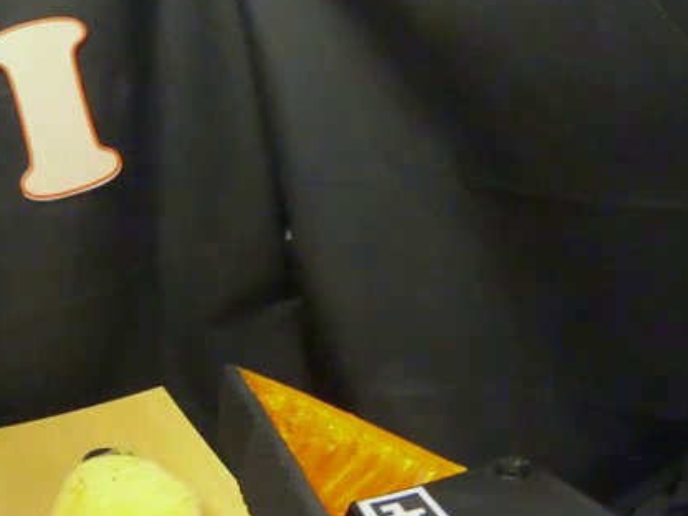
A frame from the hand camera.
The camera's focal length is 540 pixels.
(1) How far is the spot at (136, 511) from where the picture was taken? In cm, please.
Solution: It's about 46.6 cm away.
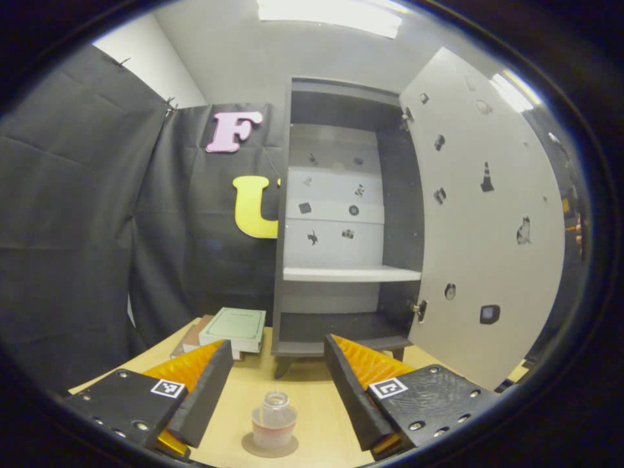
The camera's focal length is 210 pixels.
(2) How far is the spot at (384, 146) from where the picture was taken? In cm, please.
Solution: It's about 76.1 cm away.
